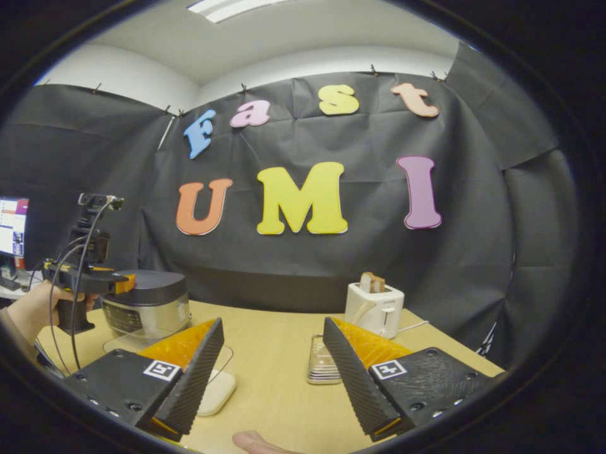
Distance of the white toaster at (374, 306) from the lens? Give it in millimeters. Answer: 448 mm
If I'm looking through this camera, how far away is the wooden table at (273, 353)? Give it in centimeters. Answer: 41.6 cm
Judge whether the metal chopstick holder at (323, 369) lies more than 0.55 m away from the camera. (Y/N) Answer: N
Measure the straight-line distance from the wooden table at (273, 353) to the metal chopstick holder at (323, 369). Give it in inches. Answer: 6.8 in
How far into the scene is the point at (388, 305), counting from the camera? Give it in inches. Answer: 18.1 in
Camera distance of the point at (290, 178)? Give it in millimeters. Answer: 848 mm
